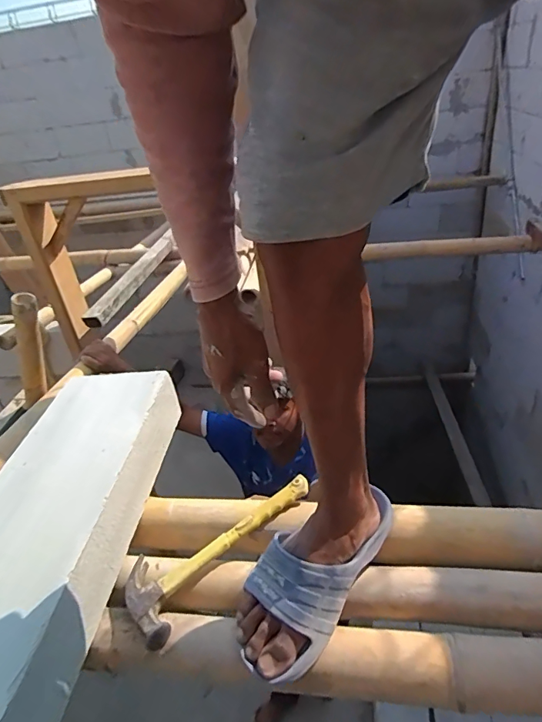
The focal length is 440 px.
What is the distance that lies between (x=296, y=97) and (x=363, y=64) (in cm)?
4.9

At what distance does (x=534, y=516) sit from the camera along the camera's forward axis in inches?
22.70

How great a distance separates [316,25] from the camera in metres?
0.27

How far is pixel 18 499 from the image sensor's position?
1.974 feet

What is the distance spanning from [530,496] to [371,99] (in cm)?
236.5

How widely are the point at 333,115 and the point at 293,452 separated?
1.11 meters

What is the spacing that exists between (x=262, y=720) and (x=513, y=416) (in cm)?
187.9

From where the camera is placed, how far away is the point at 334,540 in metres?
0.51

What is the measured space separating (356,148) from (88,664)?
61.8cm

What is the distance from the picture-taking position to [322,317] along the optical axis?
1.245 feet

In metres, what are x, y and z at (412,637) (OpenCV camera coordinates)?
(0.157, 0.308, 0.492)

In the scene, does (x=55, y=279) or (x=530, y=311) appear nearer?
(x=55, y=279)

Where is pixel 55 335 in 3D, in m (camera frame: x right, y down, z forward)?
(-0.813, -0.094, 1.670)

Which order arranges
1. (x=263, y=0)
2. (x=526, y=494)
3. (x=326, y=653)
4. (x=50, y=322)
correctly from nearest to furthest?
(x=263, y=0) → (x=326, y=653) → (x=50, y=322) → (x=526, y=494)

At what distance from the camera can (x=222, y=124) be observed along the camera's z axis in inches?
13.77

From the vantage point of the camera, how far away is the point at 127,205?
2558 mm

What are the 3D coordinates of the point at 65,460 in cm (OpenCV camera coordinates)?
(-30.6, 14.8, 65.9)

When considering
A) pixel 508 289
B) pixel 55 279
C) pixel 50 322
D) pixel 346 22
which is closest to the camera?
pixel 346 22

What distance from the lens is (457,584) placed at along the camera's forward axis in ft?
1.75

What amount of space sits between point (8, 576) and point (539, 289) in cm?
227.3

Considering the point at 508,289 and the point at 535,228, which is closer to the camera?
the point at 535,228

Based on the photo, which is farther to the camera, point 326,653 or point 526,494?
point 526,494

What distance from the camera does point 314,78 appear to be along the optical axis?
0.913ft
